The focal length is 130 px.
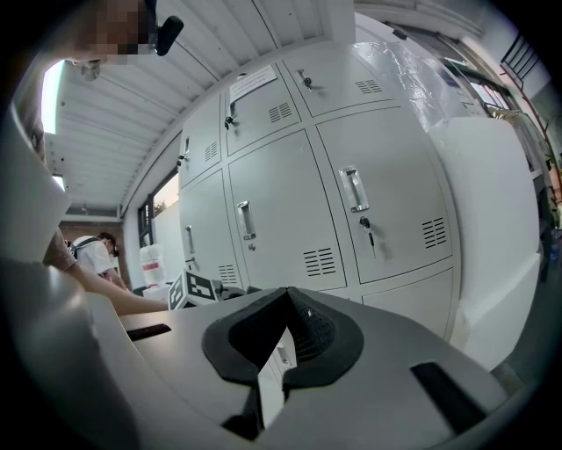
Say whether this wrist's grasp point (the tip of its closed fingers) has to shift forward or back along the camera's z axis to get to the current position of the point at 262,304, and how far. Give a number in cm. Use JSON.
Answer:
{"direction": "back", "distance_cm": 3.0}

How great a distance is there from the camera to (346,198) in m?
0.280

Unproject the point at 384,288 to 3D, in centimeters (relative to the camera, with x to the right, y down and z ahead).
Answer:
(22.6, 14.9, 24.4)

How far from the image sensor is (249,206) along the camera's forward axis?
1.192 ft

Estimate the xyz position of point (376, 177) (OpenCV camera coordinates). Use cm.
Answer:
(20.6, -10.5, 25.7)

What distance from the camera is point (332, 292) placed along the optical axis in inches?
11.20

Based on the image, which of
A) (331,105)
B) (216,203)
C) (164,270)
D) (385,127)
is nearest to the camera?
(385,127)

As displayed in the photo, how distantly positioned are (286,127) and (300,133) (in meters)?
0.051

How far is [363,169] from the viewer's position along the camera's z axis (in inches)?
10.50

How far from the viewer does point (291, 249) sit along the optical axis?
322 mm

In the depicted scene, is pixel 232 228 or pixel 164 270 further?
pixel 164 270

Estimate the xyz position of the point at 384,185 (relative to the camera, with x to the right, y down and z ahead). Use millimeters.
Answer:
(222, -84, 251)

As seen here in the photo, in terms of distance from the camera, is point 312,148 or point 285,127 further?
point 285,127

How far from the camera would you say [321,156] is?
0.299m

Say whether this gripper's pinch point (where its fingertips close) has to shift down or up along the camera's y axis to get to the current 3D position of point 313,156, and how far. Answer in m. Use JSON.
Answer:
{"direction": "up", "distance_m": 0.219}

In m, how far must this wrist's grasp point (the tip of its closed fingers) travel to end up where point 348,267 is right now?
0.230

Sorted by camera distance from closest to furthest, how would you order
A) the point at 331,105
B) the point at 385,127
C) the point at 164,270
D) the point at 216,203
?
the point at 385,127
the point at 331,105
the point at 216,203
the point at 164,270

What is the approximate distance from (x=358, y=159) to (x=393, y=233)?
7.31 inches

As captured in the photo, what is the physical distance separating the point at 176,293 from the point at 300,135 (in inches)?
17.03

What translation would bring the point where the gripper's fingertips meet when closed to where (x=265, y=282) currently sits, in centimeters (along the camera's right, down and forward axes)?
(-4.6, 10.9, 23.7)

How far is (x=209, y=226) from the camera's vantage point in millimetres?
419

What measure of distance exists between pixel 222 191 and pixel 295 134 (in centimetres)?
27.9

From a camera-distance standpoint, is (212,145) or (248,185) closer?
(248,185)

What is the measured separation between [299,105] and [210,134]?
1.212 feet

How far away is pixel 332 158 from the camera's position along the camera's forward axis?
291 mm

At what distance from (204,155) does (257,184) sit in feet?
1.003

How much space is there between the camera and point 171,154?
153.6 cm
